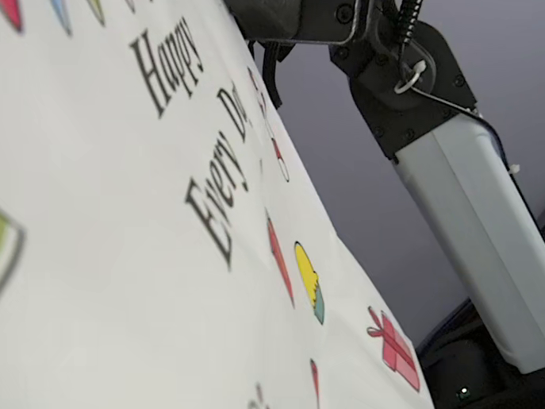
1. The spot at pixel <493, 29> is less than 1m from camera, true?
Yes
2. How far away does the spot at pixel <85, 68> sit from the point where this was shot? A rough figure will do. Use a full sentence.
The depth of the spot at pixel <85, 68> is 0.07m.
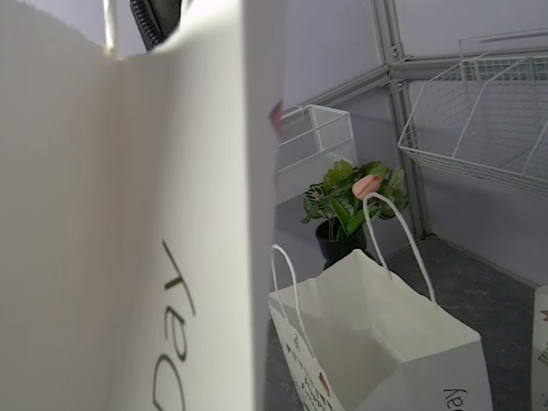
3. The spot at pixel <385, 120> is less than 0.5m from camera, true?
No
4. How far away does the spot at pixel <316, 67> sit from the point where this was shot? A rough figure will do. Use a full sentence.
The depth of the spot at pixel <316, 67> is 0.87m.
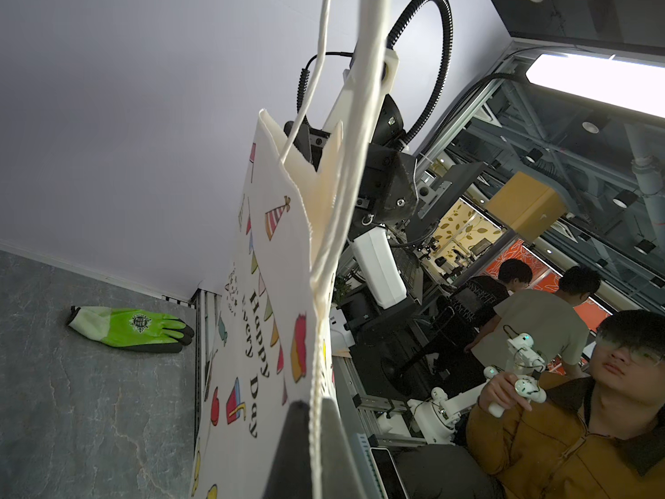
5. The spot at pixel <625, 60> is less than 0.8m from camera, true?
Yes
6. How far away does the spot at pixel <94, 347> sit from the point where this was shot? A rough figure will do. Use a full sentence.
The depth of the spot at pixel <94, 347> is 0.52m.
